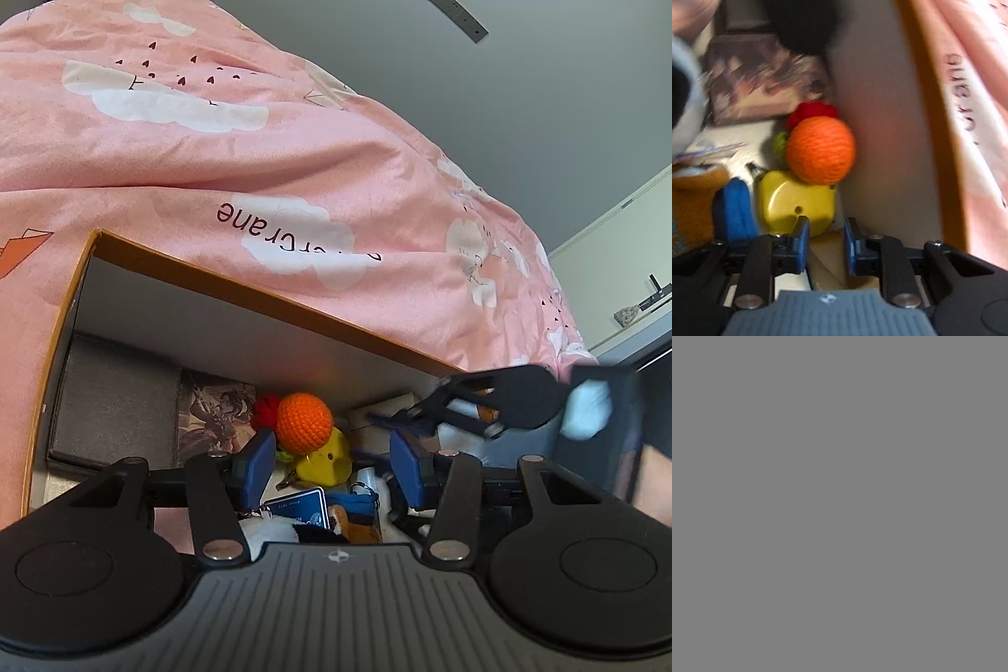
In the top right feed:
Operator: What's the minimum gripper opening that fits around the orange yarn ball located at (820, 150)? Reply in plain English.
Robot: The real width of the orange yarn ball located at (820, 150) is roughly 2.0 inches.
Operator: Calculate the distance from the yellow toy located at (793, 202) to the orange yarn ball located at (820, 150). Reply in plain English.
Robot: Going straight from the yellow toy located at (793, 202) to the orange yarn ball located at (820, 150) covers 1.9 inches.
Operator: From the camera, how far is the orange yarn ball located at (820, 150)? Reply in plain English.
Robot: The camera sees the orange yarn ball located at (820, 150) at a depth of 7.1 inches.
